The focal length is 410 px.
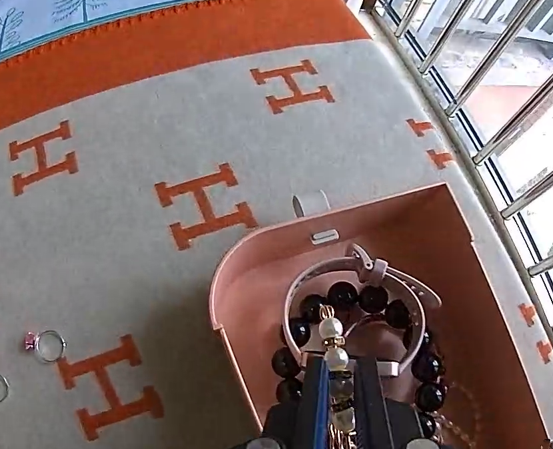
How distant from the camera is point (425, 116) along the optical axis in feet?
0.934

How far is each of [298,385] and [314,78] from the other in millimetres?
208

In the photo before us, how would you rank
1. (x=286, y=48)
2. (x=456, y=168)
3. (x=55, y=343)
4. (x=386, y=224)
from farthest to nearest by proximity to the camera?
(x=286, y=48) → (x=456, y=168) → (x=386, y=224) → (x=55, y=343)

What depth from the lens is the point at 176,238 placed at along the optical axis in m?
0.222

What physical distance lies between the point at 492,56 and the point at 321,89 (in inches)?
19.90

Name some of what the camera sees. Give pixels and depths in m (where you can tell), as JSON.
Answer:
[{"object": "pearl earring", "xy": [334, 342]}, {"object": "blanket", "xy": [122, 189], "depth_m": 0.230}]

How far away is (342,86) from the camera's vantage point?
28.4cm

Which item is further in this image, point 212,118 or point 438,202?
point 212,118

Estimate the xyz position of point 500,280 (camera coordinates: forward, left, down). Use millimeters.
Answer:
(236, -145, 34)

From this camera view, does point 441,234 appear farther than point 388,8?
No

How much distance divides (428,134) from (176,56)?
0.629 feet

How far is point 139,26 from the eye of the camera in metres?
0.289

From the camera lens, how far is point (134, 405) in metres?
0.183

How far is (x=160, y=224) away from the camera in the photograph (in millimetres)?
224

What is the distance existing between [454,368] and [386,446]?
0.507 feet

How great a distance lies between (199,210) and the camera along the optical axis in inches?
9.07

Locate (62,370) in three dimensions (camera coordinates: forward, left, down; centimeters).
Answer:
(18.4, 11.4, 7.2)

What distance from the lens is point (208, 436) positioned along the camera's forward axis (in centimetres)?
18.1
